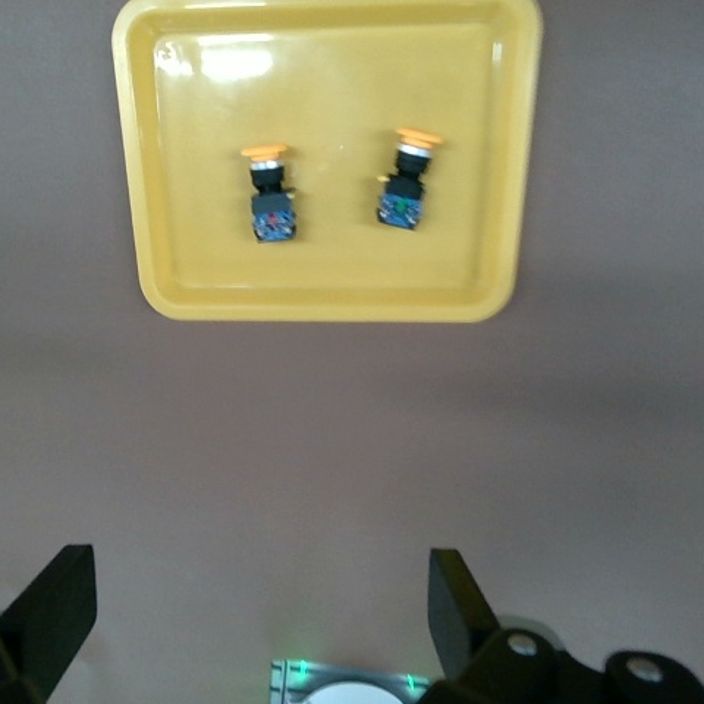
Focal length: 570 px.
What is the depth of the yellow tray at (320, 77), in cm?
47.9
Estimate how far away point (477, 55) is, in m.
0.454
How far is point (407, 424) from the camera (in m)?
0.571
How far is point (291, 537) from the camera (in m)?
0.631
